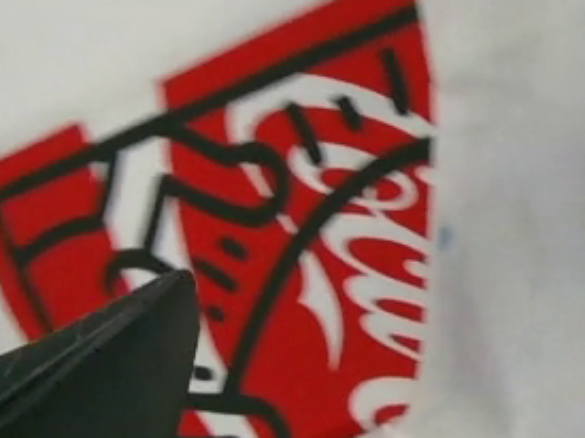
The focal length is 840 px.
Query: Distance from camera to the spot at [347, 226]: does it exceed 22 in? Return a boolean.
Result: false
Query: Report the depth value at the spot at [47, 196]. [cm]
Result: The spot at [47, 196] sits about 31.8 cm away.
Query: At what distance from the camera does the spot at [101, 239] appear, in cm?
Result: The camera is 31.3 cm from the spot at [101, 239].
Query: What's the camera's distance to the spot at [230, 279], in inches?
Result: Roughly 11.5 in from the viewpoint.
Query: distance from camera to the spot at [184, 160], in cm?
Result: Somewhere near 28.8 cm.
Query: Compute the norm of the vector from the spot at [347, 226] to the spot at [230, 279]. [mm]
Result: It's about 49 mm.
